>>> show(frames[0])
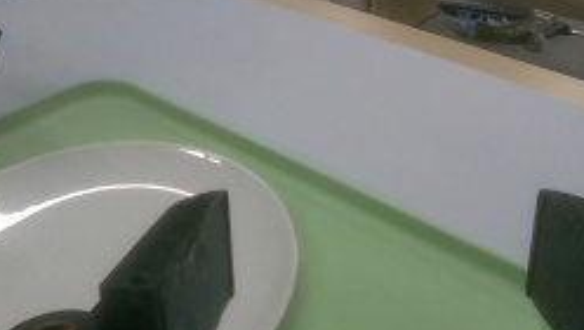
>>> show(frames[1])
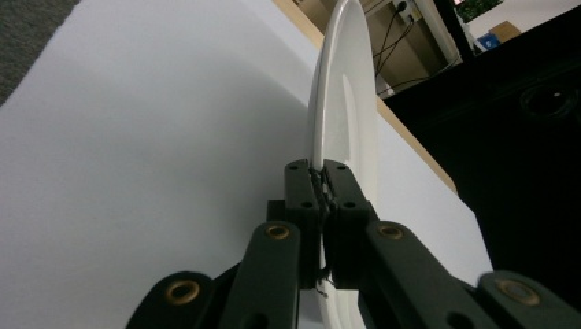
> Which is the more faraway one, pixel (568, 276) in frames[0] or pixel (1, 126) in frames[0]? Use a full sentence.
Between pixel (1, 126) in frames[0] and pixel (568, 276) in frames[0], the one that lies farther from the camera is pixel (1, 126) in frames[0].
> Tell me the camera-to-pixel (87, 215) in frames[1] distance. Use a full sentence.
Looking through the camera, pixel (87, 215) in frames[1] is about 11.3 cm away.
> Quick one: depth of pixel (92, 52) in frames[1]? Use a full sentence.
The depth of pixel (92, 52) in frames[1] is 13.9 cm.
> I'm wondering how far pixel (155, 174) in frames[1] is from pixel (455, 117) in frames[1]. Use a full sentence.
From pixel (455, 117) in frames[1] to pixel (155, 174) in frames[1] it is 108.1 cm.
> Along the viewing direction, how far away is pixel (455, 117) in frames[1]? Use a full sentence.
Pixel (455, 117) in frames[1] appears at a camera distance of 100.6 cm.
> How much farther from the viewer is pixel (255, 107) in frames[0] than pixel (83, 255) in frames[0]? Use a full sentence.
Pixel (255, 107) in frames[0] is farther from the camera than pixel (83, 255) in frames[0] by 12.0 cm.
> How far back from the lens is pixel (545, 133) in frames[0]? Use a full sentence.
Seen from the camera, pixel (545, 133) in frames[0] lies at a depth of 39.4 cm.
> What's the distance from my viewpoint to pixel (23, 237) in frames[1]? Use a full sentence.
Relative to the camera, pixel (23, 237) in frames[1] sits at a depth of 9.8 cm.
